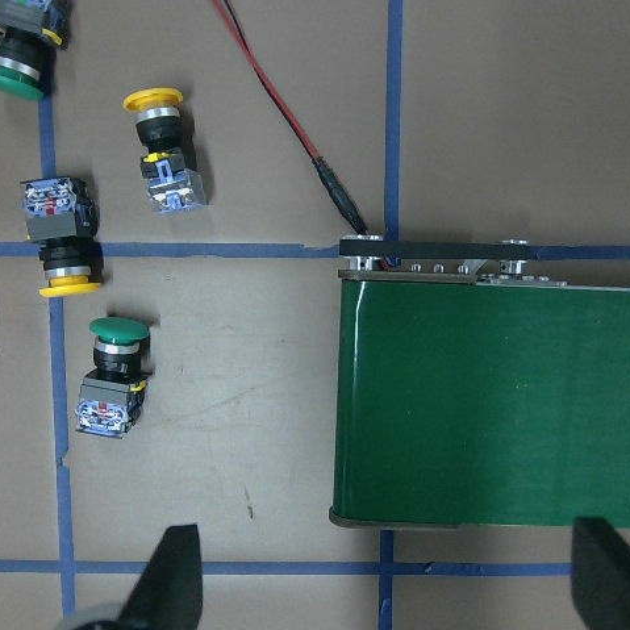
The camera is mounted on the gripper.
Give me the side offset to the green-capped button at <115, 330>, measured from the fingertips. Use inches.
left 6.3
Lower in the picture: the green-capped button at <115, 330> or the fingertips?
the fingertips
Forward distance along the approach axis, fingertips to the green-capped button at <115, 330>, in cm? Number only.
25.0
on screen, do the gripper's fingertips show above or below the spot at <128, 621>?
above
